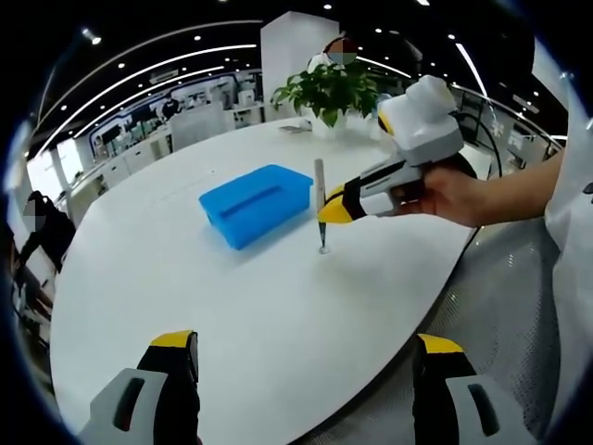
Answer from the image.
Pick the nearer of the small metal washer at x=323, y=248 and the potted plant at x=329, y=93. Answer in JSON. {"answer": "small metal washer"}
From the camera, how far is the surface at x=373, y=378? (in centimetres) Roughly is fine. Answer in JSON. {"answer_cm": 15}
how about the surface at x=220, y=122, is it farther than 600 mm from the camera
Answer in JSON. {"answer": true}
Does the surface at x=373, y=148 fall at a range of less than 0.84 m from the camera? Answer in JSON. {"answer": true}
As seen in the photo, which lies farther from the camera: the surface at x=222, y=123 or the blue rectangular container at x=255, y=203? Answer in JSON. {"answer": "surface at x=222, y=123"}
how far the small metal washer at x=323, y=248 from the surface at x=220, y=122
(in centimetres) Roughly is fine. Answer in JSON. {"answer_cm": 155}
